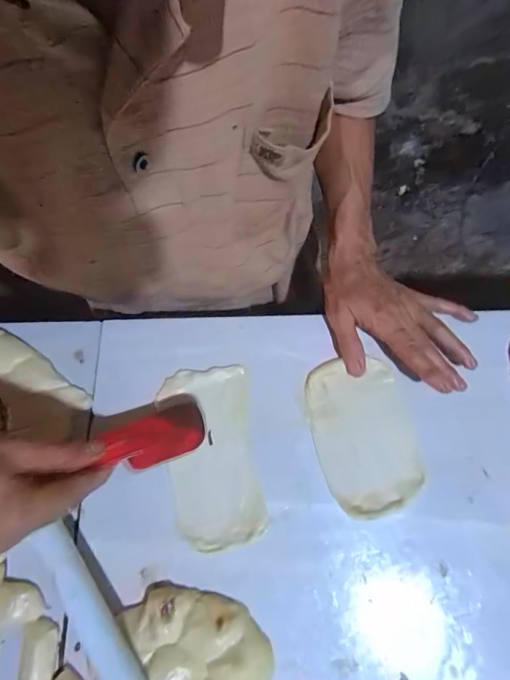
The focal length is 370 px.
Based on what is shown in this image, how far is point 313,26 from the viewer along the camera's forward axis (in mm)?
235

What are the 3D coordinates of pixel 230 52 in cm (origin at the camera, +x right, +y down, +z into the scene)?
(-1.4, -16.6, 21.6)

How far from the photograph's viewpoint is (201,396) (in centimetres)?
37.3

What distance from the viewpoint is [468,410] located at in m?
0.359

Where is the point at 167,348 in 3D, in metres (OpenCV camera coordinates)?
(-0.092, 0.009, 0.390)

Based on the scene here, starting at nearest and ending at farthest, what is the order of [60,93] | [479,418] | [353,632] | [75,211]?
[60,93], [75,211], [353,632], [479,418]

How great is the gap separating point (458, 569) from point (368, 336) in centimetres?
21.6

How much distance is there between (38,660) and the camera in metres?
0.308

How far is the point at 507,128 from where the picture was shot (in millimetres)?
589

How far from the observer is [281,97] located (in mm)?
267

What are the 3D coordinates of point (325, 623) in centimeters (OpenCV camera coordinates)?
(5.9, 23.8, 31.4)

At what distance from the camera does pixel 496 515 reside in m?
0.329

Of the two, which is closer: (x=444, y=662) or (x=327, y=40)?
(x=327, y=40)

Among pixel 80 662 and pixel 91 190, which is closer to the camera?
pixel 91 190

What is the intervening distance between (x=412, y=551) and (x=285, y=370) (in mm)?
193

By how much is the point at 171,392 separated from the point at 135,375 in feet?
0.142

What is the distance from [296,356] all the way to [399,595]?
22.2cm

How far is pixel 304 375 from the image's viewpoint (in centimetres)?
37.0

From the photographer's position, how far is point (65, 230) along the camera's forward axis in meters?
0.290

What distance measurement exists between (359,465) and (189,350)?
0.200 meters

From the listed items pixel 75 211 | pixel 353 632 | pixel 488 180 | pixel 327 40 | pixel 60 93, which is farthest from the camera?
pixel 488 180

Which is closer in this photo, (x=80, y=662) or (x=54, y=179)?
(x=54, y=179)

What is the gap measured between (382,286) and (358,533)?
9.10 inches
